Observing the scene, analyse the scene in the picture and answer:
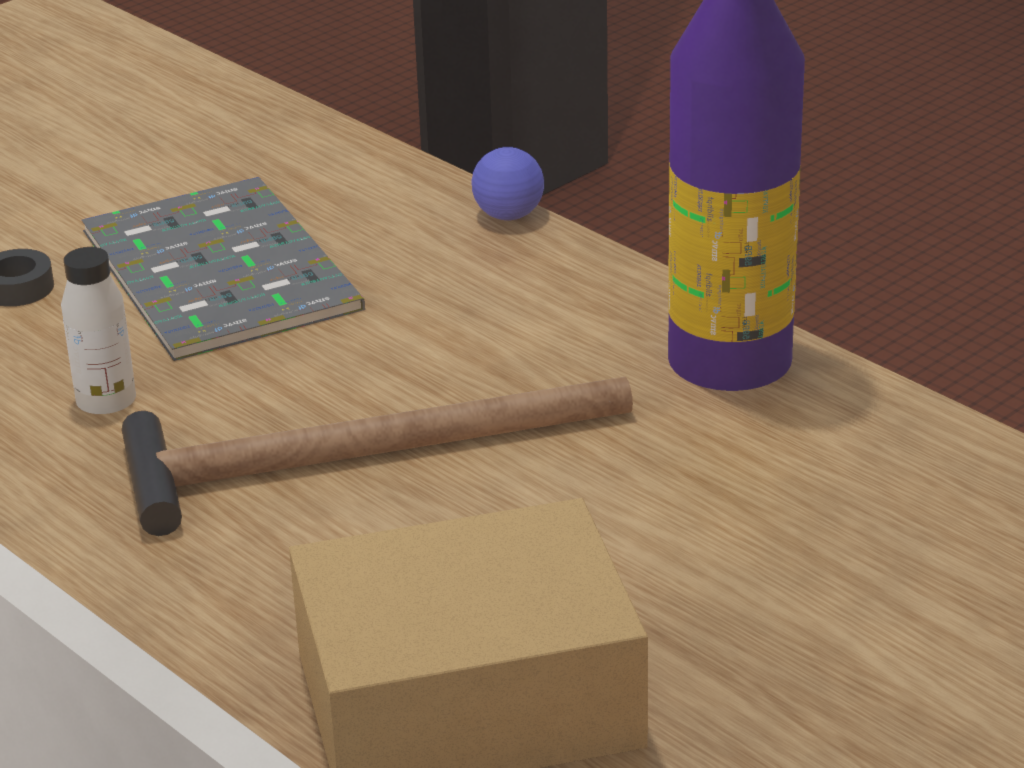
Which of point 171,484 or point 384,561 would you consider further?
point 171,484

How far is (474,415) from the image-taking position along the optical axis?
1.592 m

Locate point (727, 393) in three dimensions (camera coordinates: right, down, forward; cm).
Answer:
(15.0, 0.7, 164.6)

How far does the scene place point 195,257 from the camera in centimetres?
180.7

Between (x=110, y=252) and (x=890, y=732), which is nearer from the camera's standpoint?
(x=890, y=732)

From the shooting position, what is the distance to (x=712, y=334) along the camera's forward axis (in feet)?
5.339

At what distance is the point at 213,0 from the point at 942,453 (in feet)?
9.214

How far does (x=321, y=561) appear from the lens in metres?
1.361

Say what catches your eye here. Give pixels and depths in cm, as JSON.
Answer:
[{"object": "hammer", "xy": [344, 440], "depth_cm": 157.5}]

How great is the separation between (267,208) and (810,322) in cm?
145.9

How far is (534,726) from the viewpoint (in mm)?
1311

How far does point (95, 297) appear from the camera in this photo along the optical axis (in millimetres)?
1602

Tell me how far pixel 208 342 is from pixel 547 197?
1.847 meters

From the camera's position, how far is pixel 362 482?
5.145 feet

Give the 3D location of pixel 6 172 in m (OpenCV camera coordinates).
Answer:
(-0.417, -0.175, 1.957)

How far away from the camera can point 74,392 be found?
165.6 cm

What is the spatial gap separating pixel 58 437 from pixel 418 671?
0.450m

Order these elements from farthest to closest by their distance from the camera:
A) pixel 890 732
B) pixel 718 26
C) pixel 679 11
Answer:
pixel 679 11 > pixel 718 26 > pixel 890 732
